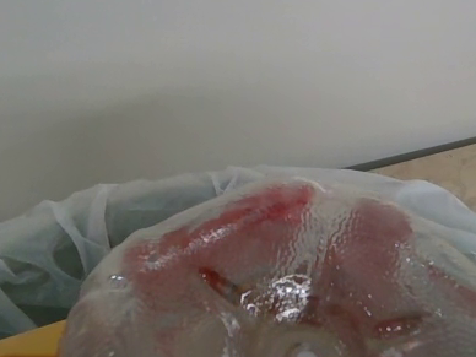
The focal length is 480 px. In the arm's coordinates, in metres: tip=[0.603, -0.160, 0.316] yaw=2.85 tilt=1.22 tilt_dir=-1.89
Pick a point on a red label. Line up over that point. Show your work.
Red label: at (288, 204)
Spot straight below the gripper: (300, 321)
Gap right in the picture ≈ -0.004 m
Gap up in the picture ≈ 0.004 m
Picture right, in the arm's axes = (cos(yaw), sin(yaw)) = (cos(2.85), sin(2.85)) = (-0.958, 0.287)
Picture up, in the arm's axes = (-sin(yaw), cos(yaw)) = (-0.287, -0.958)
Move = gap right × picture right + gap up × picture up = -0.004 × (-0.958, 0.287) + 0.004 × (-0.287, -0.958) = (0.003, -0.005) m
New position = tip + move = (0.603, -0.160) + (0.003, -0.005) = (0.606, -0.165) m
Length of the move = √(0.003² + (-0.005)²) = 0.006 m
Already lined up (within 0.02 m)? 0.006 < 0.02, so yes
